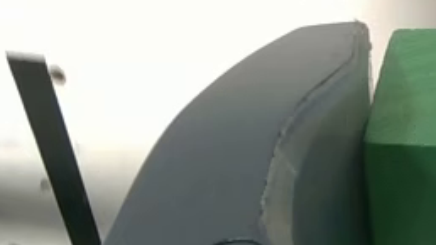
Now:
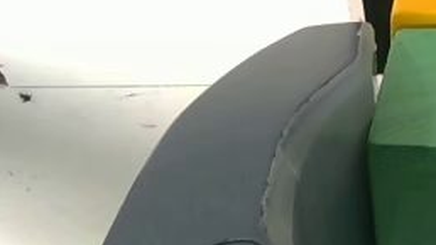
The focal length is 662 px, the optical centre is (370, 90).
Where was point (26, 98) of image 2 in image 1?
out of view
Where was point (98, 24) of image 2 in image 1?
out of view
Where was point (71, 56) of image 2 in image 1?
out of view
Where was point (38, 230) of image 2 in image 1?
out of view
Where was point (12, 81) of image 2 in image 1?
out of view
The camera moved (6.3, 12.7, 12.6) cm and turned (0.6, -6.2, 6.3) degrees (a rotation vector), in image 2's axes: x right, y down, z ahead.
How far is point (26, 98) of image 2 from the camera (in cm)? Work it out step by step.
In image 1: out of view, so can't triangulate
Depth ≈ 28.5 cm
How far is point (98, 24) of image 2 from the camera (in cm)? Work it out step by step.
In image 1: out of view, so can't triangulate
Depth ≈ 25.6 cm
